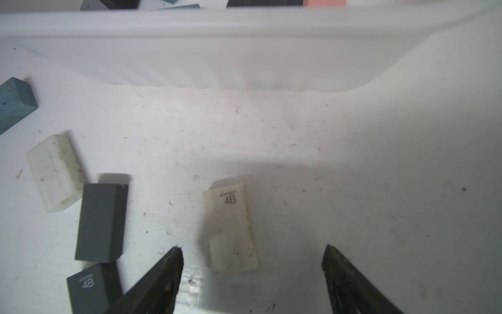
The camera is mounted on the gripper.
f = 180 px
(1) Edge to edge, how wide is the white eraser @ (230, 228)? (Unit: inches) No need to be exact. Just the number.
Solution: 1
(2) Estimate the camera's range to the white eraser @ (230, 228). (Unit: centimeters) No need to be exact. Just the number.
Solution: 10
